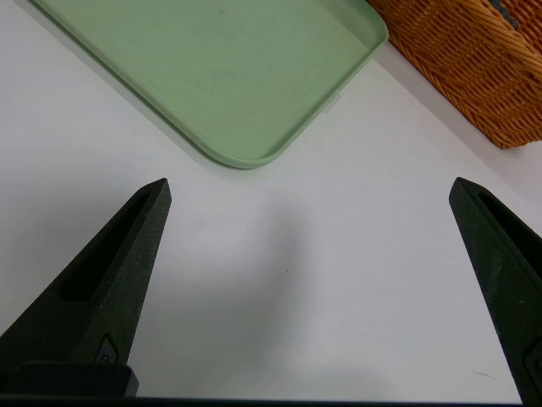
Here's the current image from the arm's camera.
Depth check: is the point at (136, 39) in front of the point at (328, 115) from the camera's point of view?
Yes
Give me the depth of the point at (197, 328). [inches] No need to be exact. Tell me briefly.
About 7 inches.
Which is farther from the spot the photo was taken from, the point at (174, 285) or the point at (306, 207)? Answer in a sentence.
The point at (306, 207) sits farther back.
